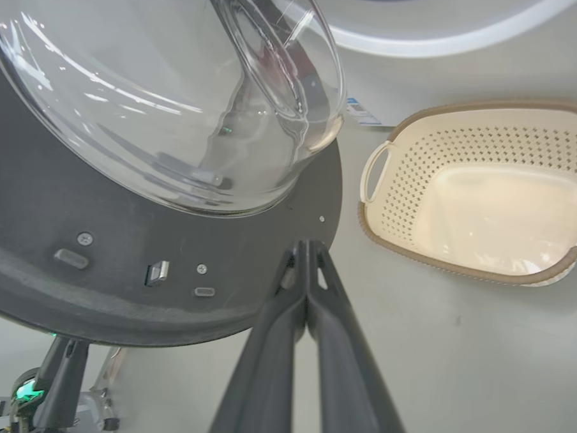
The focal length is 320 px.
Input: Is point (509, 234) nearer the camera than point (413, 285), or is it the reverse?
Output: Point (509, 234).
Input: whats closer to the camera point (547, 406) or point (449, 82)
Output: Point (547, 406).
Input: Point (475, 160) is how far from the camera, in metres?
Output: Approximately 0.537 metres.
